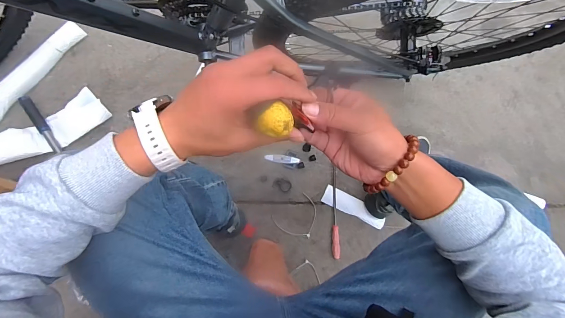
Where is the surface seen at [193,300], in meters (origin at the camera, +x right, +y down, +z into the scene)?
(-0.130, 0.206, 0.425)

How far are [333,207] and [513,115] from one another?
2.321 feet

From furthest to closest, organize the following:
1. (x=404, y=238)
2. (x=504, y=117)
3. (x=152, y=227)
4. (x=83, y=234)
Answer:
1. (x=504, y=117)
2. (x=404, y=238)
3. (x=152, y=227)
4. (x=83, y=234)

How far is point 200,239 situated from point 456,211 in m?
0.363

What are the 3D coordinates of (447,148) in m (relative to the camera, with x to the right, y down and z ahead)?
(0.542, -0.035, 0.958)

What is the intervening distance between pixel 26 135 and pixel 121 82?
296mm

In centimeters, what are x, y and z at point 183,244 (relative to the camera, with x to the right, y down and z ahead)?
(-14.9, 12.9, 43.8)

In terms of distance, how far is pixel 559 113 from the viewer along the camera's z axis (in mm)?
1021

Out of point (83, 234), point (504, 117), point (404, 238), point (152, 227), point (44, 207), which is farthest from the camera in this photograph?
point (504, 117)

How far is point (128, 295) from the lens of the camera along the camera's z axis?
1.300ft

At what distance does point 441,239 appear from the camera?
337 millimetres

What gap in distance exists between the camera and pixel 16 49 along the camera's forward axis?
0.854 m

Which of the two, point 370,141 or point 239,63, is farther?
point 370,141

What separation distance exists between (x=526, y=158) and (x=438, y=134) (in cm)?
31.7

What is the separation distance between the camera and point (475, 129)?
3.256ft

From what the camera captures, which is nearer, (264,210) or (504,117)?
(264,210)

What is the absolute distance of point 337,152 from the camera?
34.4 centimetres

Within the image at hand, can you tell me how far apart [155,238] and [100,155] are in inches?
7.01

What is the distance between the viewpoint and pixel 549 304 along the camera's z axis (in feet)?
0.960

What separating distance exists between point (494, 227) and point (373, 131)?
168 millimetres

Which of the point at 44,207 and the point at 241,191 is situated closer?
the point at 44,207

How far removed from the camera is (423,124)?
0.963 meters

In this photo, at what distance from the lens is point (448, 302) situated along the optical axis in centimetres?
42.2
